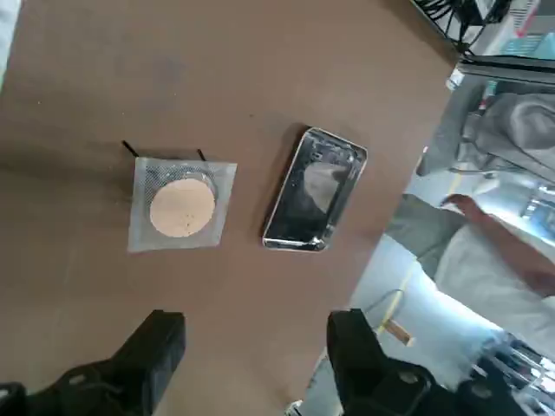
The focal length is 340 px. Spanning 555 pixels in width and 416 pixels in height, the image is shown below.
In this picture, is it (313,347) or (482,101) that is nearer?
(313,347)

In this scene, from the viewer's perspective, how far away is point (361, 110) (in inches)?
27.89

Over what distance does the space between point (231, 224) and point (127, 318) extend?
25.0 centimetres

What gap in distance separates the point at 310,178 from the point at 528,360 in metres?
6.473

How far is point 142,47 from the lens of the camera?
17.13 inches

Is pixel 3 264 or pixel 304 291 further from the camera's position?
pixel 304 291

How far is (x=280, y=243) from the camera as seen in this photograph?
2.390ft

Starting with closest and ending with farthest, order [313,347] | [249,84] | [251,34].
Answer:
1. [251,34]
2. [249,84]
3. [313,347]

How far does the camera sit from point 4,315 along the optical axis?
0.475 metres

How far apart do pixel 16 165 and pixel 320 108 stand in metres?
0.486

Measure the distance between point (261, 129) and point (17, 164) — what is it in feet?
1.157

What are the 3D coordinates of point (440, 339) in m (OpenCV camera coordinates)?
(2.092, 1.674, 4.356)

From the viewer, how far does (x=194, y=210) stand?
17.05 inches

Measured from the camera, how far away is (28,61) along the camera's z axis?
37.7 centimetres

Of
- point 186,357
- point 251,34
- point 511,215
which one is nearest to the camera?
point 251,34

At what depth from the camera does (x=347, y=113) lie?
689mm

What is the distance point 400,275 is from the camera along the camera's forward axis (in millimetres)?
2981

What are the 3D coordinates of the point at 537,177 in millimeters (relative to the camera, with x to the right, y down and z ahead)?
(1125, -151, 1454)

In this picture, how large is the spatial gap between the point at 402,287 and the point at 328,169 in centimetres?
271.0

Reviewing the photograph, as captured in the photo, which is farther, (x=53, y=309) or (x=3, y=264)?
(x=53, y=309)

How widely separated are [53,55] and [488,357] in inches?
278.86

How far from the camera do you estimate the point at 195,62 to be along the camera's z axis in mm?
480

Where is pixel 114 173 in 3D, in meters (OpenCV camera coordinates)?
(-0.239, -0.055, 0.480)
